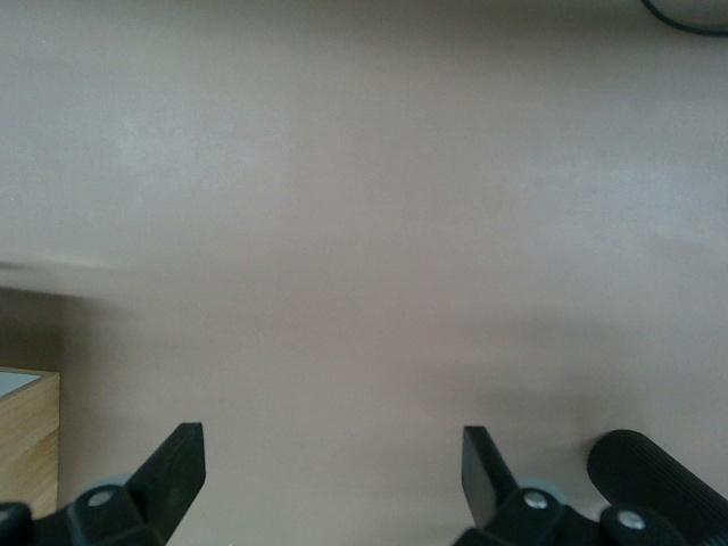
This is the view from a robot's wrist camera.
At what distance from the camera does the spot at (283, 191) appear in centimetres? Just the number. 53.7
How far does the spot at (199, 249) sit from the spot at (438, 243) in centimetres? Just the number. 29.7
What distance is the spot at (199, 249) from the camera at in centimetres? Just the number. 54.5
The spot at (700, 363) is how far from the camera in centimetres? Just the number. 57.4
Checking: how far is the spot at (675, 48) from my camera right now in centimetres? Just the number. 51.6
